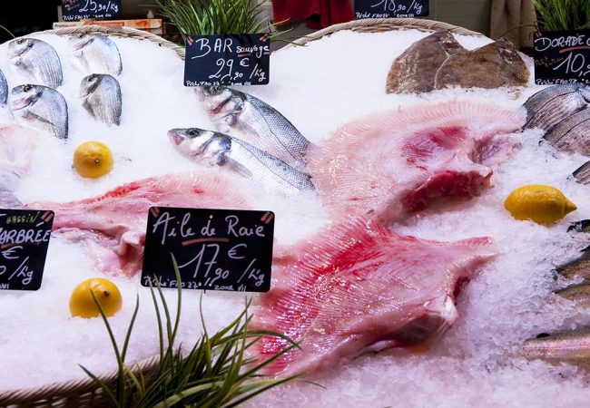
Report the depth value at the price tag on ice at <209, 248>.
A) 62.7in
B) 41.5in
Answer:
B)
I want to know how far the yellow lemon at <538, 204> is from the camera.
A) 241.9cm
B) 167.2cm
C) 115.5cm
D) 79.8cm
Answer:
C)
